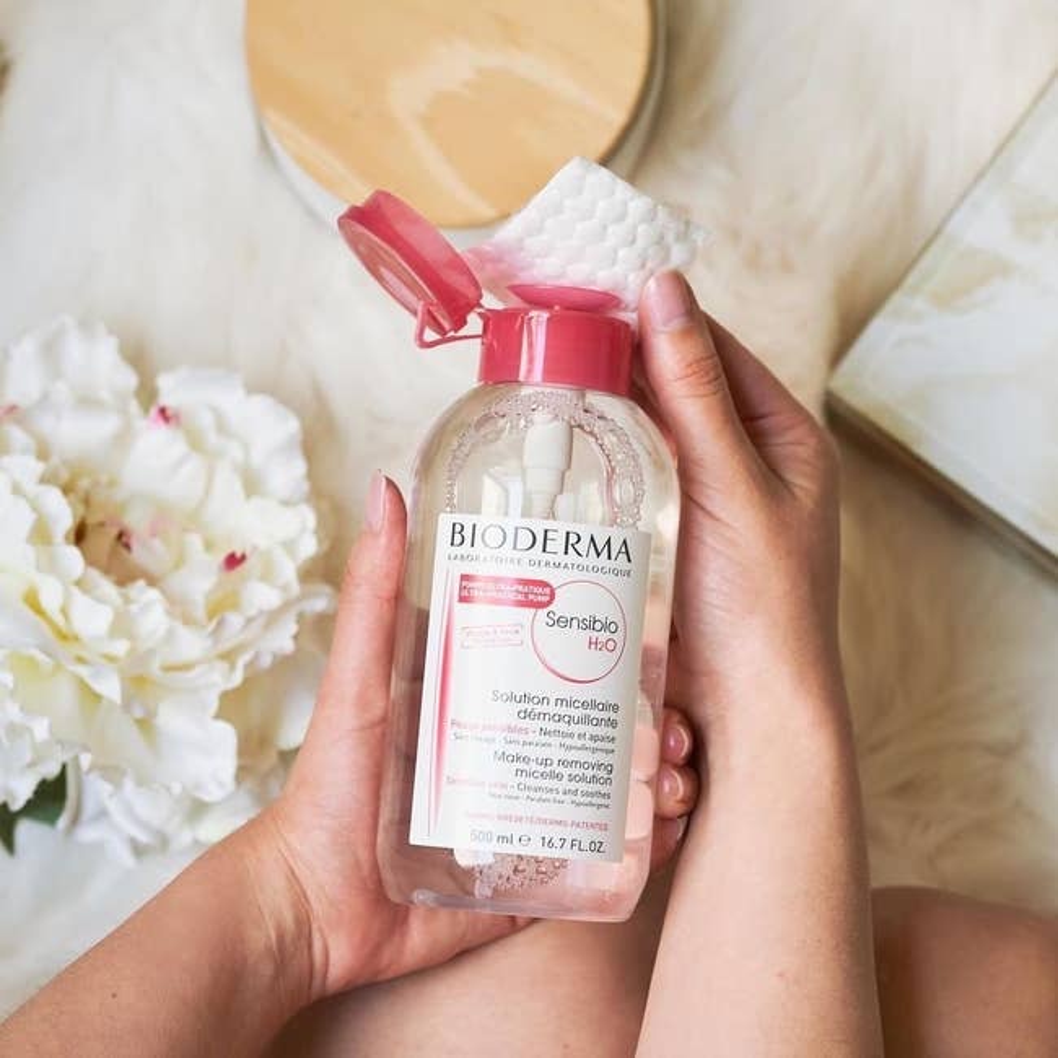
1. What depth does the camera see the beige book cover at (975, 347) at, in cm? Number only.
78.2
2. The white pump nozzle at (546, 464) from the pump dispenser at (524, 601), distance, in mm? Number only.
44
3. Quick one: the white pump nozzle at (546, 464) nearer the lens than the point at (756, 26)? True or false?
True.
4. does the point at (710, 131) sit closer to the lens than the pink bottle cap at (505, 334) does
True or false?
False.
